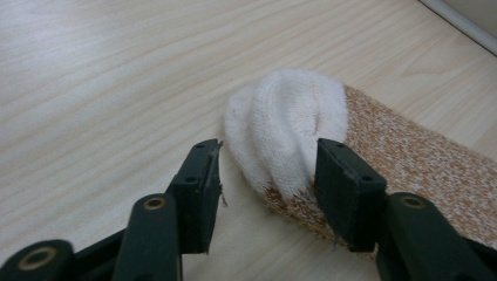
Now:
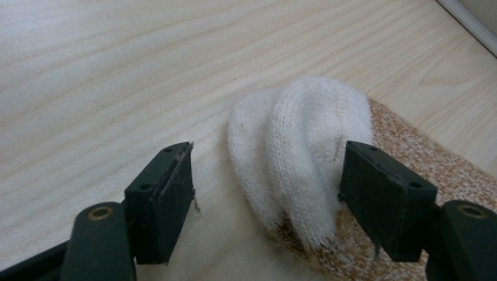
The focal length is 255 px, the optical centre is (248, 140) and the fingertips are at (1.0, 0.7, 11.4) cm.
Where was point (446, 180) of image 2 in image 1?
[418, 151]
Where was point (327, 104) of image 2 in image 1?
[304, 90]
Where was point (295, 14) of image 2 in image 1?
[284, 23]
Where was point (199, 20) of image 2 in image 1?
[201, 35]
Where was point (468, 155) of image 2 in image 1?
[453, 134]
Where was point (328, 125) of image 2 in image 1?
[306, 106]
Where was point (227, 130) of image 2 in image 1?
[223, 117]
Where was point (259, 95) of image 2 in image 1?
[249, 88]
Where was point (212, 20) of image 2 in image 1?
[212, 34]
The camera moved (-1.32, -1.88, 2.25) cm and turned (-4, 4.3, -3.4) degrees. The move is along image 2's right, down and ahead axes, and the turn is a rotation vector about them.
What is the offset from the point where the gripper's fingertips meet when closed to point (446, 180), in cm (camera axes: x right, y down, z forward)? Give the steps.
Match in image 1: (418, 151)
Lens distortion: small
Without the rotation = (418, 151) rotated by (4, -4.3, 3.4) degrees = (391, 142)
Shift in x = 391 - 446 = -55 px
Pixels from centre = 391 - 248 = 143 px
Depth = (focal length · move right - pixels from centre · move ahead) / shift = (255 · (-1.32) - 143 · 2.25) / (-55) = (-336.6 - 321.75) / (-55) = -658.35 / (-55) = 12.0 cm
Right of the camera = (x - centre x) · depth / focal length = (446 - 248) · 12.0 / 255 = 9.3 cm
Down from the camera = (y - centre y) · depth / focal length = (180 - 140) · 12.0 / 255 = 1.9 cm
From the fingertips = (right, down, depth) - fingertips = (9.3, 1.9, 12.0) - (1.0, 0.7, 11.4) = (8.3, 1.2, 0.6) cm
Between the fingers? no
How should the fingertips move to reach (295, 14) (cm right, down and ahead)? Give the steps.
Match in image 1: (284, 23)
Lens distortion: small
Without the rotation = (284, 23) rotated by (4, -4.3, 3.4) degrees = (273, 4)
Shift in x = 273 - 295 = -22 px
Pixels from centre = 273 - 248 = 25 px
Depth = (focal length · move right - pixels from centre · move ahead) / shift = (255 · (-1.32) - 25 · 2.25) / (-22) = (-336.6 - 56.25) / (-22) = -392.85 / (-22) = 17.9 cm
Right of the camera = (x - centre x) · depth / focal length = (295 - 248) · 17.9 / 255 = 3.3 cm
Down from the camera = (y - centre y) · depth / focal length = (14 - 140) · 17.9 / 255 = -8.8 cm
From the fingertips = (right, down, depth) - fingertips = (3.3, -8.8, 17.9) - (1.0, 0.7, 11.4) = (2.3, -9.5, 6.5) cm
Between the fingers? no
